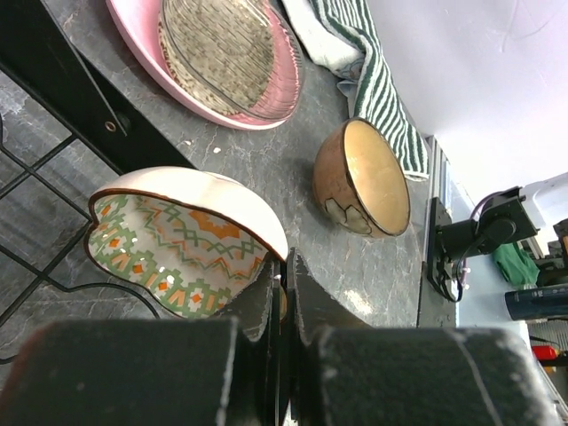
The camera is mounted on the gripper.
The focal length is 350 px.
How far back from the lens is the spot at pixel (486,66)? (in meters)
The camera is 0.67m from the spot at pixel (486,66).
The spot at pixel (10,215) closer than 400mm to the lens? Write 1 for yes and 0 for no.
1
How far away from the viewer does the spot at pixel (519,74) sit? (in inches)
Estimated at 26in.
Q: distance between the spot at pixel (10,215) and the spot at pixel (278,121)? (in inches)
My estimate is 8in.
